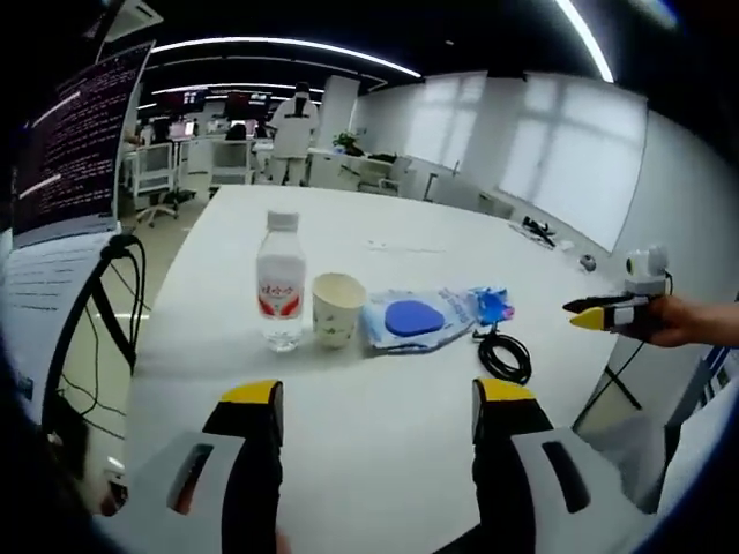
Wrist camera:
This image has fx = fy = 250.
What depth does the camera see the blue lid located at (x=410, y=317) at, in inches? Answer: Somewhere near 16 inches.
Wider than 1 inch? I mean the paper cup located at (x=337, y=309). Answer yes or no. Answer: Yes.
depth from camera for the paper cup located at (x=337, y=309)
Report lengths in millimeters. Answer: Its depth is about 270 millimeters.
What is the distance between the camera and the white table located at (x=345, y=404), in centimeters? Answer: Approximately 25 centimeters.
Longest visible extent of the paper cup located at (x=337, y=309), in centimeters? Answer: 10 centimeters end to end.
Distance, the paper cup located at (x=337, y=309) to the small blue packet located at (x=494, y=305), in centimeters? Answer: The distance is about 38 centimeters.
